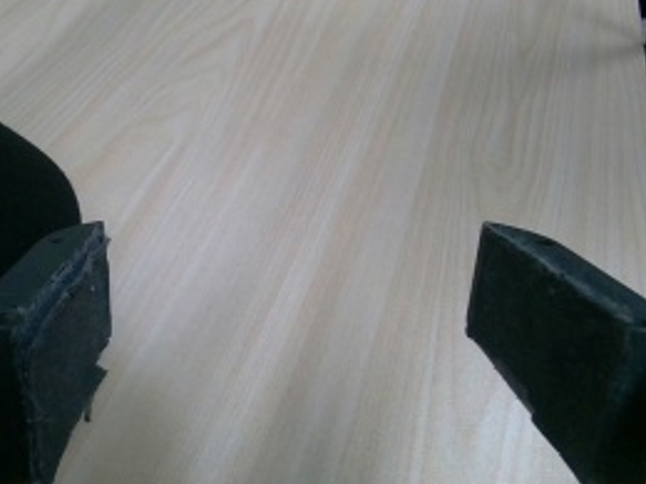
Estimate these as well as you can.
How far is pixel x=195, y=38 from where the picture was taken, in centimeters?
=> Looks like 33.4 cm.
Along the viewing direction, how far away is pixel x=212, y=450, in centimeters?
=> It's 17.9 cm away.
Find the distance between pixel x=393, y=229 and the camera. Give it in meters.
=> 0.246 m from the camera.
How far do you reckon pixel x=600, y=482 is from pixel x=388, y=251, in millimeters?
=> About 161 mm apart.
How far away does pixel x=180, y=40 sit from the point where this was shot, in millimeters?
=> Roughly 331 mm from the viewpoint.
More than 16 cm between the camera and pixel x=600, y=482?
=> nope
